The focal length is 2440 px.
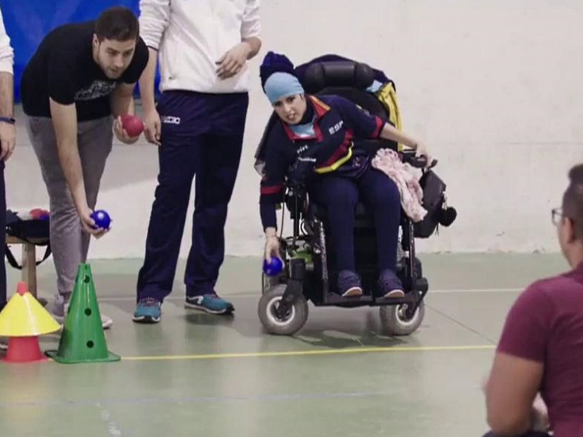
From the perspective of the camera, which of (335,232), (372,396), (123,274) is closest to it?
(372,396)

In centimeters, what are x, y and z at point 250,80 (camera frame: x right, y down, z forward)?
(-22, -75, 1322)

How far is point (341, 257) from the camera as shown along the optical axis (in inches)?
349

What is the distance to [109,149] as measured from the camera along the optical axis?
9432mm

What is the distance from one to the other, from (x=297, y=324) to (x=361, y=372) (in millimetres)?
1128

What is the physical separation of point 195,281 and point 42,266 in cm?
276

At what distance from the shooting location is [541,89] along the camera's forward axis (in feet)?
45.9

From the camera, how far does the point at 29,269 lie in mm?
10332

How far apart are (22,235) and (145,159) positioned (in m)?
3.25

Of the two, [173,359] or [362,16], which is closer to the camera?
[173,359]

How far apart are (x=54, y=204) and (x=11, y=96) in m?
0.84

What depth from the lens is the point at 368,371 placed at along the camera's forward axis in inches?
324

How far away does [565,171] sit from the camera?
561 inches

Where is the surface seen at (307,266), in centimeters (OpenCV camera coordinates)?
(6, 18, 919)

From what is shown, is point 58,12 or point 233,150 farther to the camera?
point 58,12

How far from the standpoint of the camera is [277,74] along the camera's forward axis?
9.09 meters

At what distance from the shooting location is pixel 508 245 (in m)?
14.2

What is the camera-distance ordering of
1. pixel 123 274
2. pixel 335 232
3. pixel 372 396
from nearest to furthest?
pixel 372 396 < pixel 335 232 < pixel 123 274

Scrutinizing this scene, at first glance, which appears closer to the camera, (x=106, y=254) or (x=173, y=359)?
(x=173, y=359)

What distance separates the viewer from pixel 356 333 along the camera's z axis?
9.51 m

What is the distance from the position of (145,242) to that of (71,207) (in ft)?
13.5

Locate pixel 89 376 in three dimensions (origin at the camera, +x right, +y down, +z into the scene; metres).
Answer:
(-0.67, 0.52, 8.03)

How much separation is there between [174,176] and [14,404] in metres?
2.56
